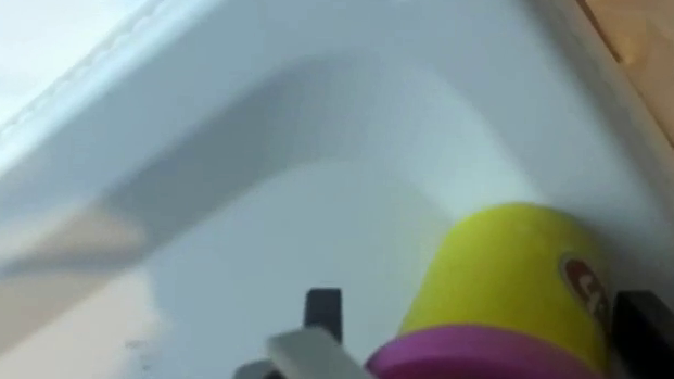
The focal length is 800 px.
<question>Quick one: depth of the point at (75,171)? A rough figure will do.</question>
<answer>about 18 centimeters</answer>
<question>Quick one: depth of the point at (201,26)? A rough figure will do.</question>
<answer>about 16 centimeters</answer>
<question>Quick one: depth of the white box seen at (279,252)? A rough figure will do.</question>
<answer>about 19 centimeters</answer>
